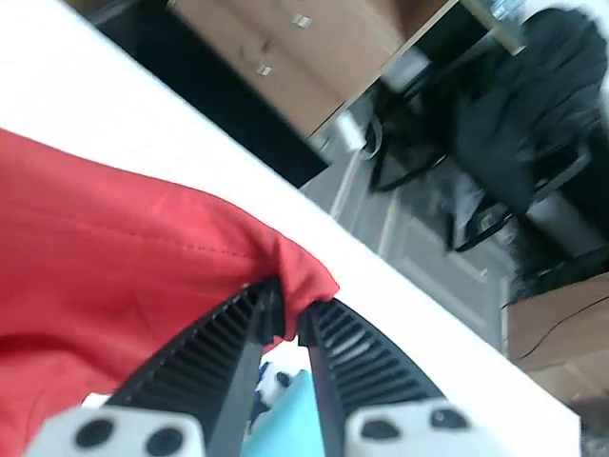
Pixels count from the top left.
please estimate depth for pixel column 390, row 181
1.952m
how far away is pixel column 224, row 374 from the camera in this shot
0.092m
How far does the camera sit from pixel column 579, row 185?
1.799m
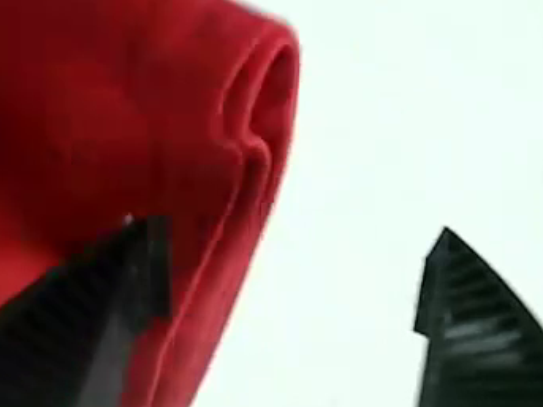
please estimate depth for pixel column 404, row 195
0.342m
how far away is pixel column 496, row 125 from the camera in this shot
0.372m
How far does the camera sit from pixel column 412, row 174?
0.344m
